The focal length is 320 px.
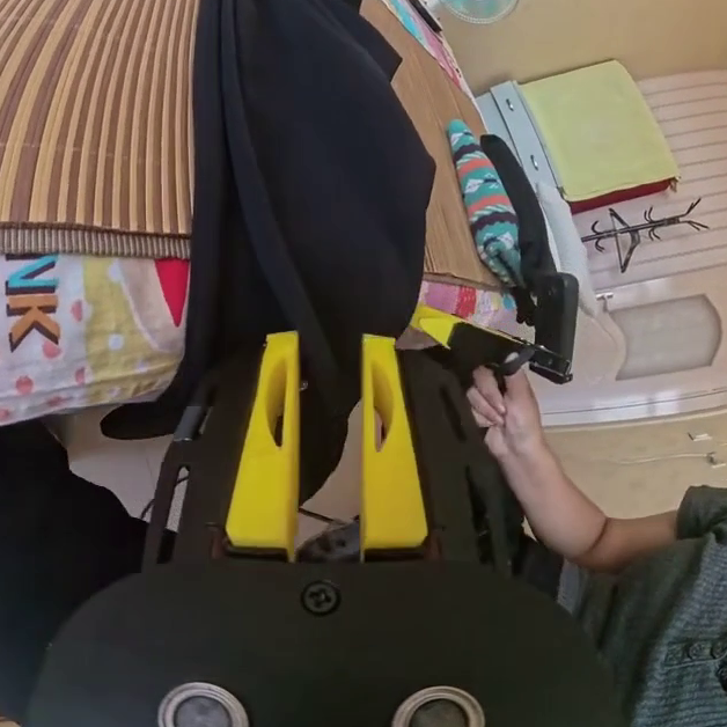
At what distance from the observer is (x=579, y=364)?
2763mm

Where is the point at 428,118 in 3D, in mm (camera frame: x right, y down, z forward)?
(189, -650, 717)

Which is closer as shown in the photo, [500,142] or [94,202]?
[94,202]

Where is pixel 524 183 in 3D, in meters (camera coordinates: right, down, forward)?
(0.451, -0.481, 0.750)

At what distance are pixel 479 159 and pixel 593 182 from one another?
222.5 centimetres

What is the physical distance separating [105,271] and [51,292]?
0.035m

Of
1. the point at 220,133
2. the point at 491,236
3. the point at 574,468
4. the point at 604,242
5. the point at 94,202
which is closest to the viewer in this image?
the point at 94,202

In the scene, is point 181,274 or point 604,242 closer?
point 181,274

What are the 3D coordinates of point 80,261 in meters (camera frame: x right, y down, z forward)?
(-0.155, -0.055, 0.131)

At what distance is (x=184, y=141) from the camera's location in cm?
18.1

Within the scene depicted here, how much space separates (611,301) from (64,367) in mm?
3427

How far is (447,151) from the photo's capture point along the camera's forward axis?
0.783m

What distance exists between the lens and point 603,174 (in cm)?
198.7

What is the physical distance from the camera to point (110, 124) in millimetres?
133

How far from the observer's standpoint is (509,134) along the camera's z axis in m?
2.241

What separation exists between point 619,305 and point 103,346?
3429 millimetres

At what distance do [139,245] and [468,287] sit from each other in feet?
2.053

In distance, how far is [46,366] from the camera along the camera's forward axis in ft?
0.421

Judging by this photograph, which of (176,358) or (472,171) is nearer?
(176,358)

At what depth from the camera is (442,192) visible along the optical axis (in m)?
0.673

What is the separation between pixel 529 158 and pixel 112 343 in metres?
3.072

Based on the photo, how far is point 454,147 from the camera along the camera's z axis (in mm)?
803

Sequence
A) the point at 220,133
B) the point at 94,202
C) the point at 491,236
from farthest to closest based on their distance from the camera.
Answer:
the point at 491,236 > the point at 220,133 > the point at 94,202
